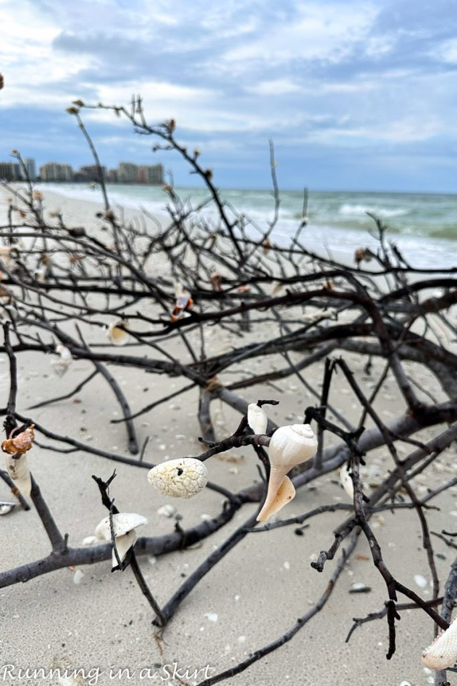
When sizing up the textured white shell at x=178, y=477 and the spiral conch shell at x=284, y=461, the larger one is the spiral conch shell.
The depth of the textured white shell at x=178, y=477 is 639 mm.
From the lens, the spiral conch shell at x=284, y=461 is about 616 mm away.
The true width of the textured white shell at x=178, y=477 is 35 mm.
